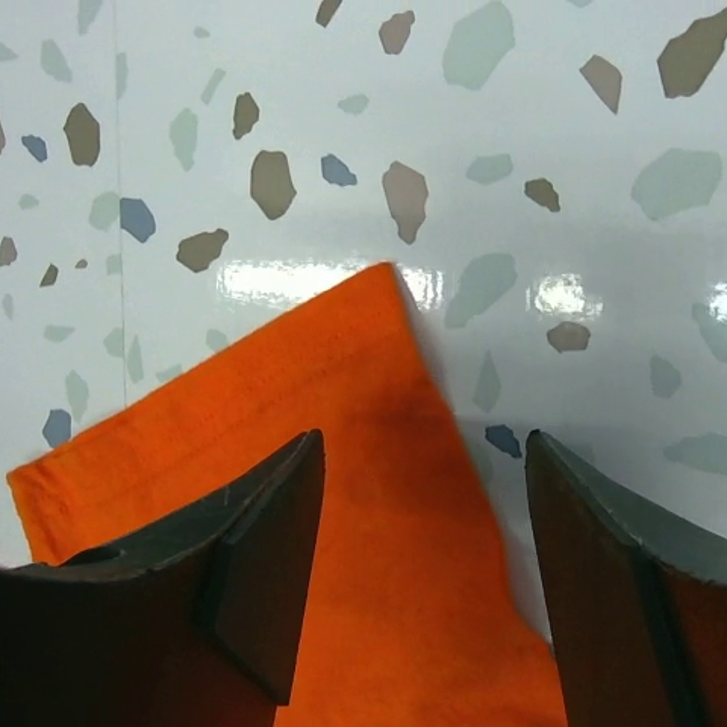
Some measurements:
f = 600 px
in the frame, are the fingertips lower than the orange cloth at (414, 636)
no

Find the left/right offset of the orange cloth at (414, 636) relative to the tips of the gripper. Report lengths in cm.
left: 0.3

